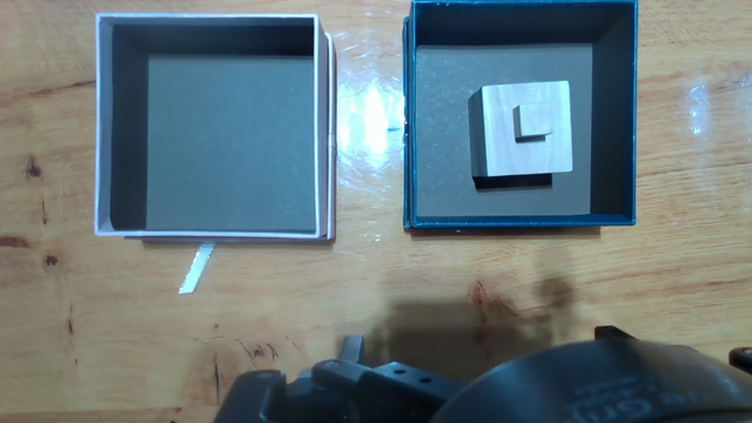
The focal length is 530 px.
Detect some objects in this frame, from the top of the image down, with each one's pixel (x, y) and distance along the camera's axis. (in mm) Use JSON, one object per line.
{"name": "blue open box", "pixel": [452, 48], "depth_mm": 416}
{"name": "white open box", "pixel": [210, 127], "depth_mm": 419}
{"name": "wooden block with knob", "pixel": [518, 128], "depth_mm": 348}
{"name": "white tape strip", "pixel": [205, 252], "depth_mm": 427}

